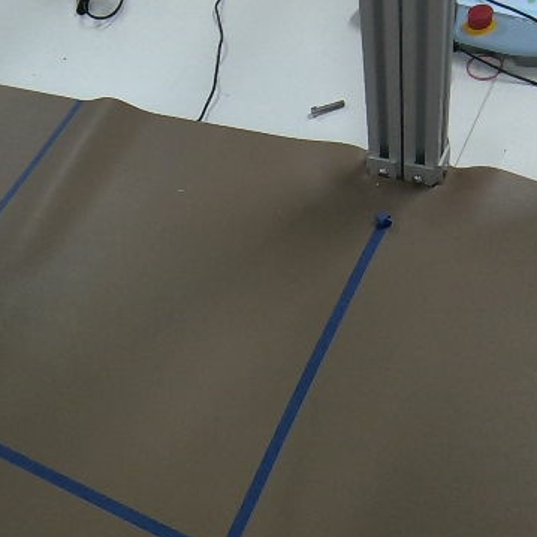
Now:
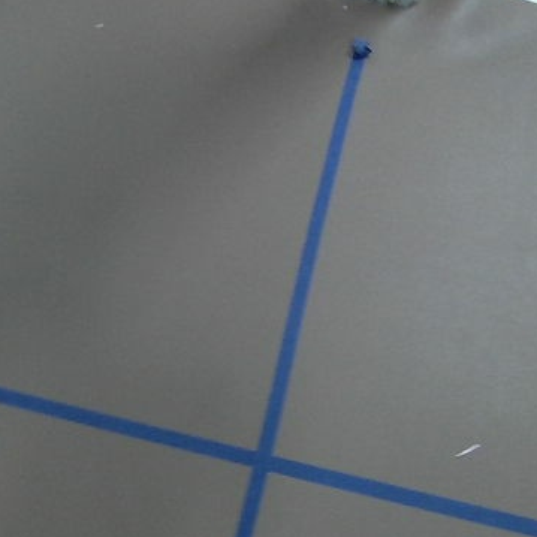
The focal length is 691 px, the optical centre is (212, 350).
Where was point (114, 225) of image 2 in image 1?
[154, 349]
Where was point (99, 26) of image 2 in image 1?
[180, 191]
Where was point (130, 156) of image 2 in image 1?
[179, 295]
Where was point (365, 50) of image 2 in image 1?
[386, 221]
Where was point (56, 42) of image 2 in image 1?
[145, 202]
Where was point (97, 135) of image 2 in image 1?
[158, 277]
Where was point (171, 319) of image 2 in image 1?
[178, 430]
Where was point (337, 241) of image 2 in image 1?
[327, 381]
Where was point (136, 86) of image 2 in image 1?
[197, 240]
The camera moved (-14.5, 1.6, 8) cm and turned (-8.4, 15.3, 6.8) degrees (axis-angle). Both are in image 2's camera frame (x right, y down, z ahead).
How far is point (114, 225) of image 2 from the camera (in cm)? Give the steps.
Same point in image 1: (154, 349)
Lens distortion: small
With the camera's turn undone = (154, 349) rotated by (8.4, -15.3, -6.8) degrees = (-48, 262)
Disparity in x = -48 - 114 = -162 px
Pixels from centre = -48 - 212 = -260 px
Depth = (focal length * move right - pixels from centre * move ahead) / disparity = (691 * (-14.5) - (-260) * 8) / (-162) = (-10019.5 - (-2080)) / (-162) = -7939.5 / (-162) = 49.0 cm
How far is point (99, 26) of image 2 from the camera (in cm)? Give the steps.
Same point in image 1: (180, 191)
Lens distortion: small
With the camera's turn undone = (180, 191) rotated by (8.4, -15.3, -6.8) degrees = (-46, 84)
Disparity in x = -46 - 99 = -145 px
Pixels from centre = -46 - 212 = -258 px
Depth = (focal length * move right - pixels from centre * move ahead) / disparity = (691 * (-14.5) - (-258) * 8) / (-145) = (-10019.5 - (-2064)) / (-145) = -7955.5 / (-145) = 54.9 cm
